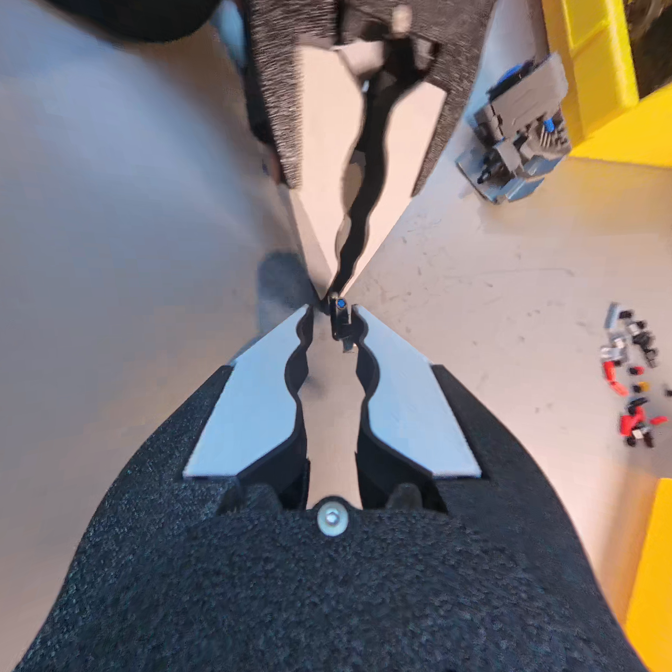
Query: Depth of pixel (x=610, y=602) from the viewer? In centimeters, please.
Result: 21.9cm
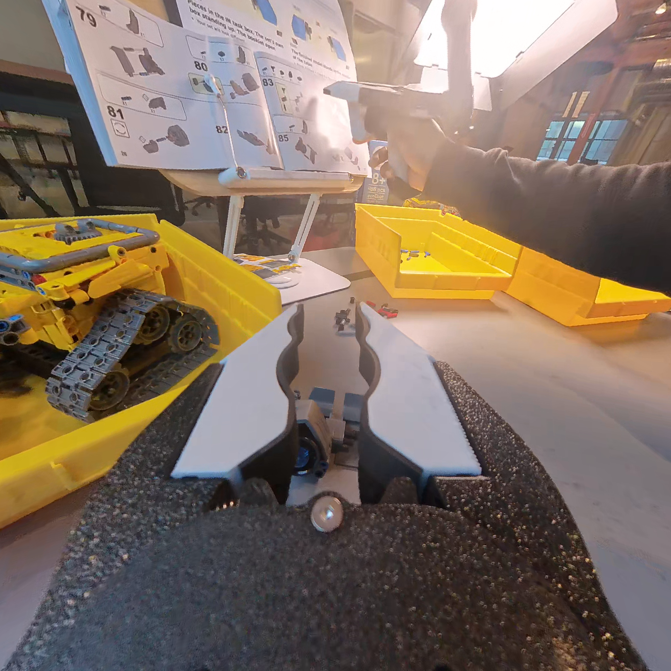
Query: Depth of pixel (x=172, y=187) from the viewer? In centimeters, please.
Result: 186.7cm
